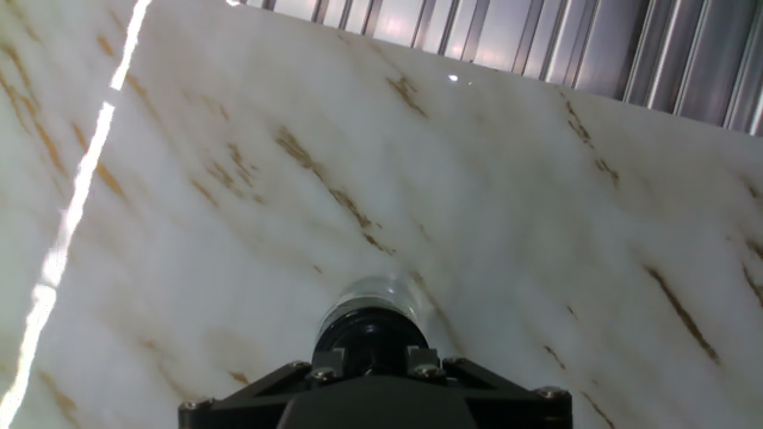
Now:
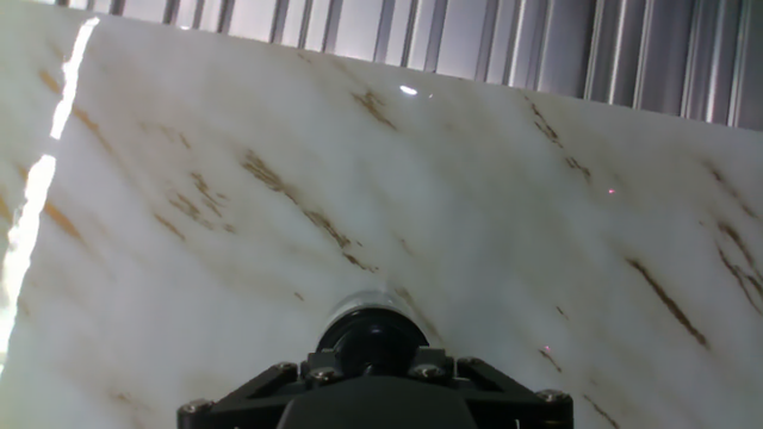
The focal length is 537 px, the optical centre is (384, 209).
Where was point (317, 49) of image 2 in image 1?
[357, 30]
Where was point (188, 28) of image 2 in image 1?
[238, 3]
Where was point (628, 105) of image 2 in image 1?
[669, 109]
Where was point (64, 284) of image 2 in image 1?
[108, 236]
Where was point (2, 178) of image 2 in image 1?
[58, 133]
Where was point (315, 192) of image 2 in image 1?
[342, 172]
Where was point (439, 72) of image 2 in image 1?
[476, 61]
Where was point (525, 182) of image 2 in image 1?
[549, 181]
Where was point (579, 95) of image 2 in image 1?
[617, 97]
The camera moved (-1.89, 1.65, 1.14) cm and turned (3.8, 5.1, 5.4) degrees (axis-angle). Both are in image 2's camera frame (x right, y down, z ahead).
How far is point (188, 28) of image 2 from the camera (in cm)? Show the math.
Match in image 1: (238, 3)
Lens distortion: small
Corrected for the turn = (238, 3) rotated by (-3.8, -5.1, -5.4) degrees = (172, 54)
Disparity in y = 54 - 28 = 26 px
Pixels from centre = 54 - 209 = -155 px
Depth = (focal length * move down - pixels from centre * move ahead) / disparity = (537 * 1.65 - (-155) * 1.14) / 26 = (886.05 - (-176.7)) / 26 = 1062.75 / 26 = 40.9 cm
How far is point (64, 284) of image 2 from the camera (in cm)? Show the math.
Match in image 1: (108, 236)
Lens distortion: small
Corrected for the turn = (108, 236) rotated by (-3.8, -5.1, -5.4) degrees = (48, 304)
Disparity in y = 304 - 284 = 20 px
Pixels from centre = 304 - 209 = 95 px
Depth = (focal length * move down - pixels from centre * move ahead) / disparity = (537 * 1.65 - 95 * 1.14) / 20 = (886.05 - 108.3) / 20 = 777.75 / 20 = 38.9 cm
